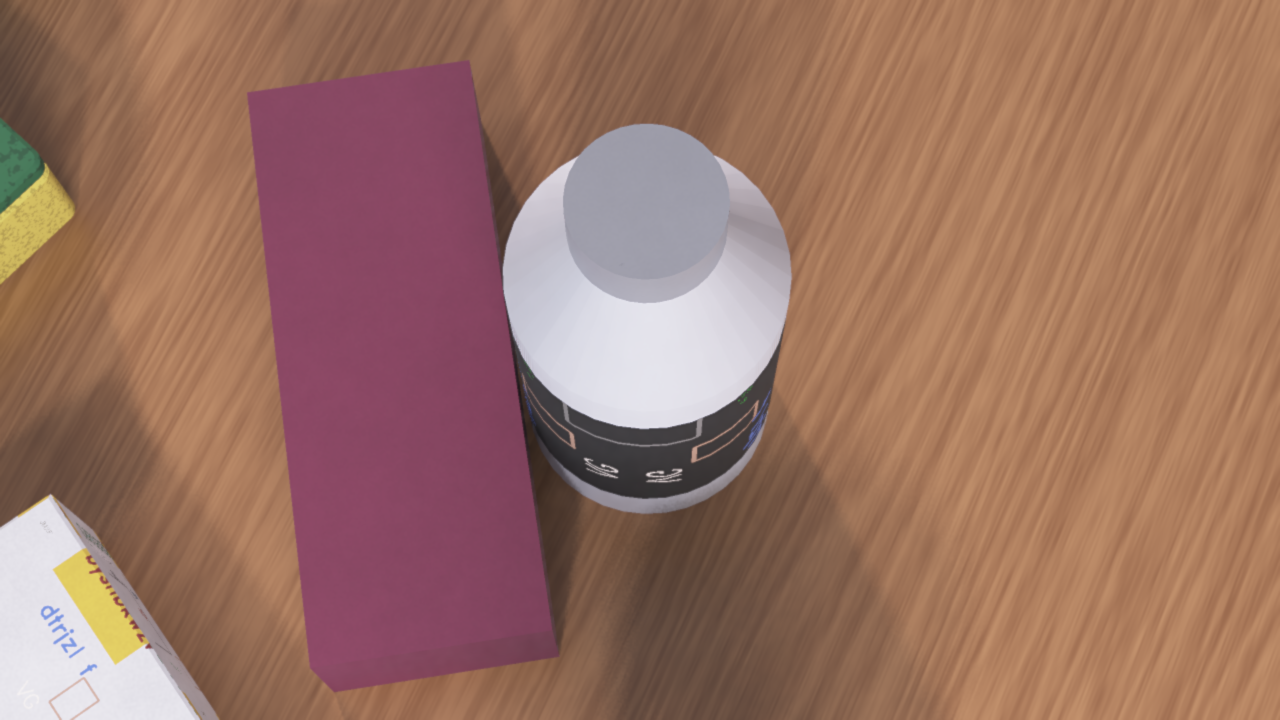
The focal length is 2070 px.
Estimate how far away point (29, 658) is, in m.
0.433
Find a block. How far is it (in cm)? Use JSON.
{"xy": [398, 380], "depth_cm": 45.5}
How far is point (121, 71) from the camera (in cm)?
51.6
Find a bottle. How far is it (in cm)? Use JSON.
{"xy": [647, 318], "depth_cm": 38.4}
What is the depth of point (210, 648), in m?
0.473
